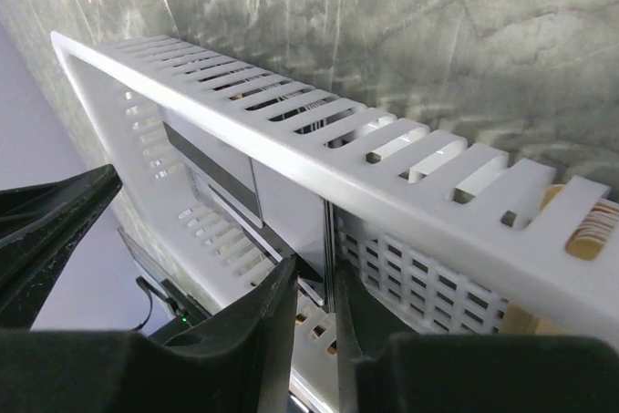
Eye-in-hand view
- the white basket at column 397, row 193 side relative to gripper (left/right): right
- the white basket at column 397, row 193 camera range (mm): 67
